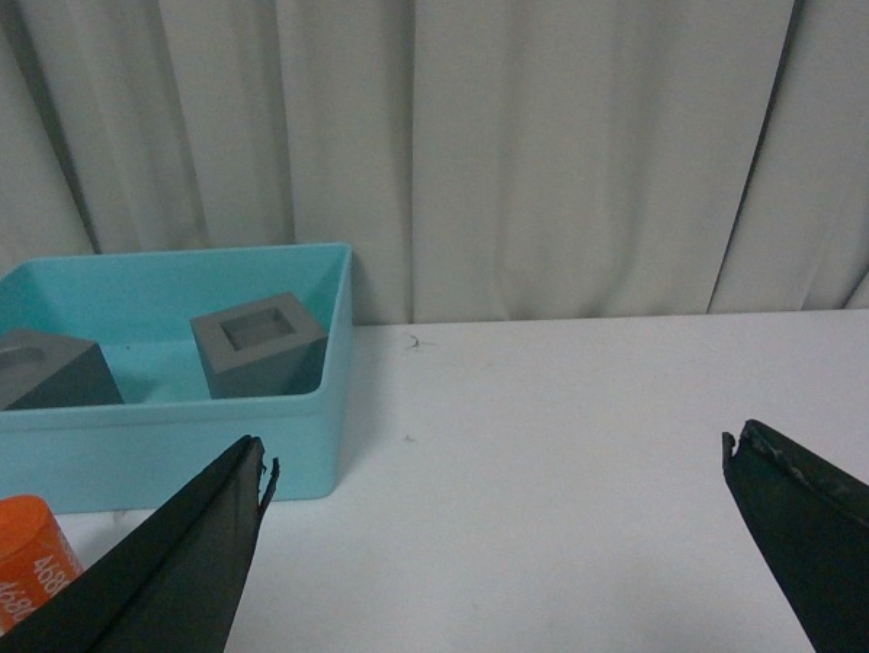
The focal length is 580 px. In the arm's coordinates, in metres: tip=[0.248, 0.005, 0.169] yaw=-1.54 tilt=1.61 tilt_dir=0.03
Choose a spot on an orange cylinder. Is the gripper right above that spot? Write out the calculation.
Orange cylinder: at (19, 563)
Spot straight below the gripper: below the image
Offset right in the image ≈ -0.228 m
Offset up in the image ≈ 0.126 m
Image right, in the arm's axes = (cos(yaw), sin(yaw)) = (cos(-1.54), sin(-1.54)) = (0.031, -1.000)
Image up, in the arm's axes = (-sin(yaw), cos(yaw)) = (1.000, 0.031)
Move = offset right × image right + offset up × image up = -0.228 × (0.031, -1.000) + 0.126 × (1.000, 0.031) = (0.119, 0.232) m
New position = tip + move = (0.248, 0.005) + (0.119, 0.232) = (0.367, 0.237) m
Distance to move = √(0.119² + 0.232²) = 0.261 m
Lined up (within 0.02 m)? 0.261 ≥ 0.02, so no
